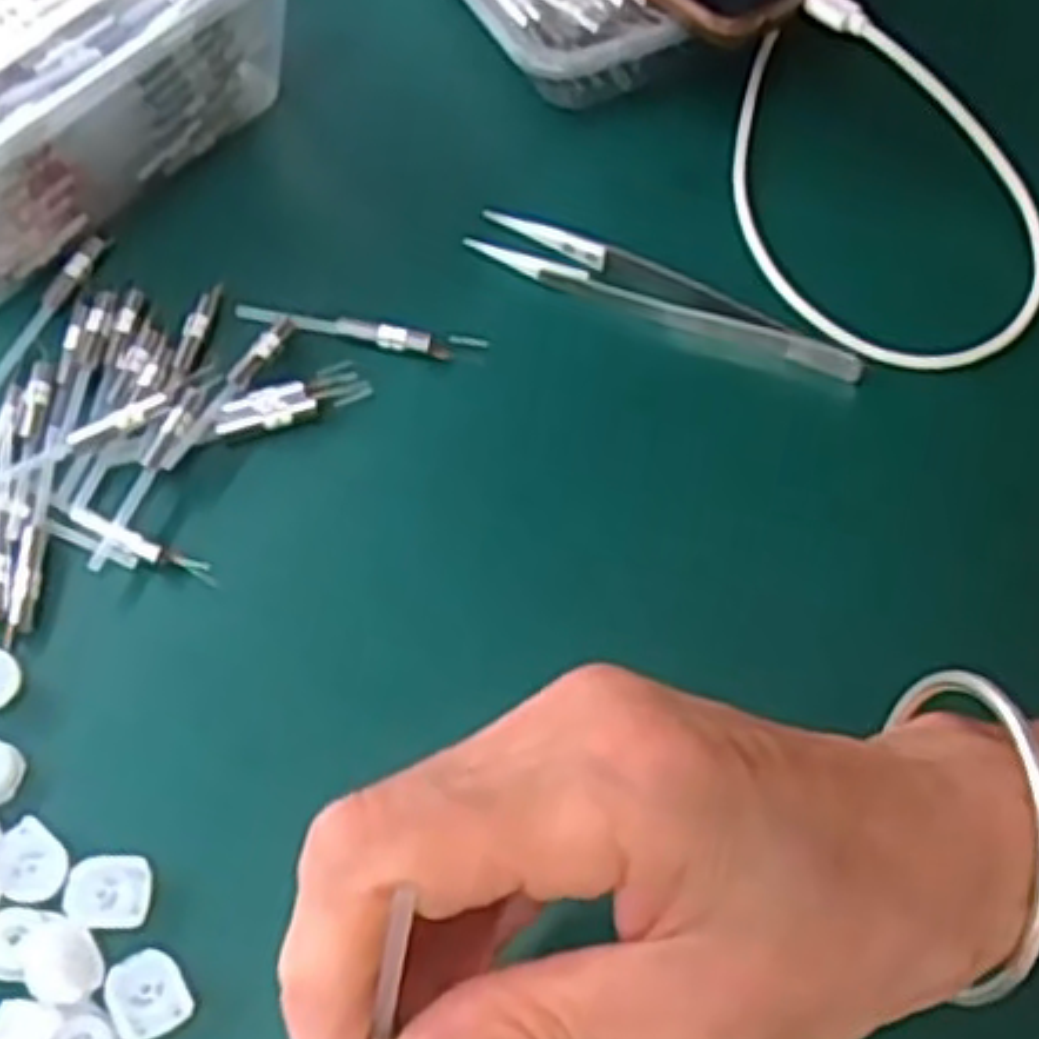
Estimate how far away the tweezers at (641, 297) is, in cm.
41.0
